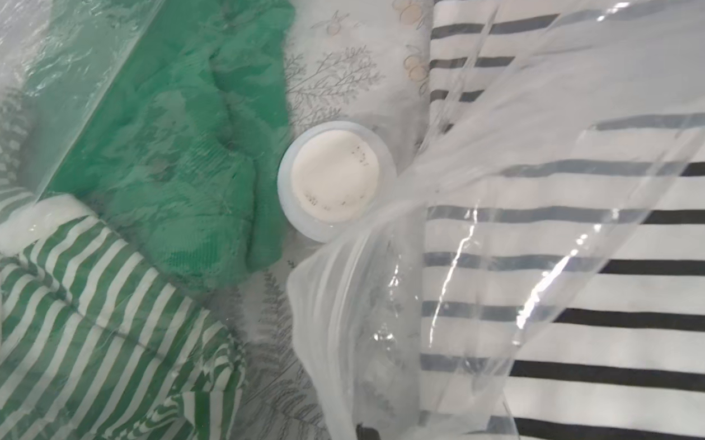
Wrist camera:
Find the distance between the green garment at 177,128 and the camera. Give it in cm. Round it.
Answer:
Close to 19 centimetres.
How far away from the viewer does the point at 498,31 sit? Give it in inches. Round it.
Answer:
Somewhere near 7 inches.
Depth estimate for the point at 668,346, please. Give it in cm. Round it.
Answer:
Roughly 12 centimetres.
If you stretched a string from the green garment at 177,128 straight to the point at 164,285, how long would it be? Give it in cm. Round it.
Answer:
Around 8 centimetres.
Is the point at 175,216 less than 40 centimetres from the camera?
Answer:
Yes
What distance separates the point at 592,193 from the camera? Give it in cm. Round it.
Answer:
Approximately 14 centimetres.
